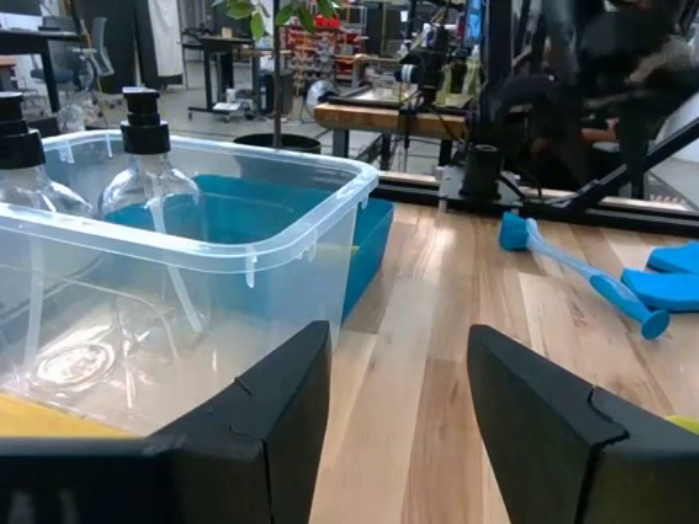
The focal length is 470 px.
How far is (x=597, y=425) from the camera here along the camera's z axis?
6.1 cm

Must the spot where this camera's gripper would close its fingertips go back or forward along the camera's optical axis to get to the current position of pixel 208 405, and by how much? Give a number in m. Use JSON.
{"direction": "back", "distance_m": 0.042}

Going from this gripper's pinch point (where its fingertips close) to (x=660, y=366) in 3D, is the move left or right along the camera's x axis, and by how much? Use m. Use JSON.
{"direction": "right", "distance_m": 0.232}

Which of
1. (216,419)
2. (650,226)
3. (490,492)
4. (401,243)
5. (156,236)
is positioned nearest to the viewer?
(216,419)

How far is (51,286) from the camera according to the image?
9.90 inches

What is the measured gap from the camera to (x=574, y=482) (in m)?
0.063

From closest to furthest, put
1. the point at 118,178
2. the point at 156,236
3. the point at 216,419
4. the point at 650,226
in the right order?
the point at 216,419 → the point at 156,236 → the point at 118,178 → the point at 650,226

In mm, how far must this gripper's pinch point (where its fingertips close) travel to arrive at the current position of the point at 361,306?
318

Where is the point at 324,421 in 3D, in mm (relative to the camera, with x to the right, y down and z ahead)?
(-5, 32, 95)

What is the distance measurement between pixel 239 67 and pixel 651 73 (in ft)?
14.523

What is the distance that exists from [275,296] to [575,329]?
29.4 centimetres

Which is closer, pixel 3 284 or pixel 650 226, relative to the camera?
pixel 3 284

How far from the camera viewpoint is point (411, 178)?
2.583 ft

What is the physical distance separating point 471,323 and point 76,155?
344mm

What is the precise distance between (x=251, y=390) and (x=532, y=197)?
30.27 inches

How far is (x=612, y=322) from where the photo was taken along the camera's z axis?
419 mm

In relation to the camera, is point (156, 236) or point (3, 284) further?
point (3, 284)

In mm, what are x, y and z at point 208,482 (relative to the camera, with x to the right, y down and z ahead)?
(-12, 18, 39)

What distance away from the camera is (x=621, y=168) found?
708 millimetres

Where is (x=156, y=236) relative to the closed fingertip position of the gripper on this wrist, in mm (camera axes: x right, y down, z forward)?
(-98, -31, 98)

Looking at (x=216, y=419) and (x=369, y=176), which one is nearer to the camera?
(x=216, y=419)

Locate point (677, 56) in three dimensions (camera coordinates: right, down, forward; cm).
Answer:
(28.3, -17.7, 39.3)

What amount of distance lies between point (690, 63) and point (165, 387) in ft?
1.586

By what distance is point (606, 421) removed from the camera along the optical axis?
6.2cm

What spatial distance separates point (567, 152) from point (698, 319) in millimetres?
218

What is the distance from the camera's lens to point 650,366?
36.0 centimetres

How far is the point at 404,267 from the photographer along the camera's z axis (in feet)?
1.667
